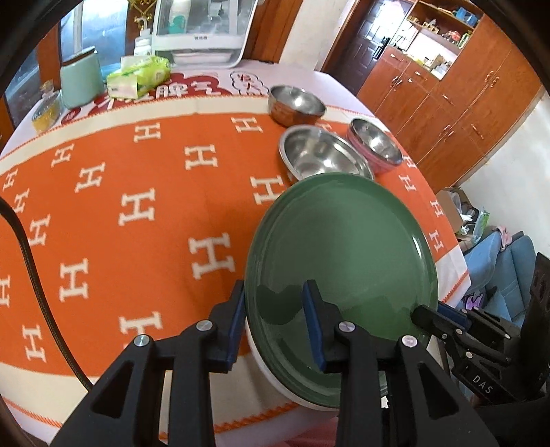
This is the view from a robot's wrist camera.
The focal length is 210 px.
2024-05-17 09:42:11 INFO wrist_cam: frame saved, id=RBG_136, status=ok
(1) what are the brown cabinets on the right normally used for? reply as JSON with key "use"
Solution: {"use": "storing household items"}
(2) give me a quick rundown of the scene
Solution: Black gripper fingers are at a big round green dish on a table with a patterned cloth. Shiny metal bowls sit behind it, and a green soft pack and a few containers are towards the back left. Wooden cabinets and a blue seat are off to the right.
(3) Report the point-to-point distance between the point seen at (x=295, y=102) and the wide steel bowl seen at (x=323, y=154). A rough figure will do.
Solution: ~14 cm.
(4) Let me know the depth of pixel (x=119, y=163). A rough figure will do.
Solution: ~23 cm.
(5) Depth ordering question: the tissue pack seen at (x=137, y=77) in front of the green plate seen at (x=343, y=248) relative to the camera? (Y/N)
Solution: N.
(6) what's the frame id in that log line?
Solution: RBG_136
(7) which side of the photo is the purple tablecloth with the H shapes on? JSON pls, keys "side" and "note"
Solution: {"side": "left and centre", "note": "the cloth with the H shapes is orange, not purple"}
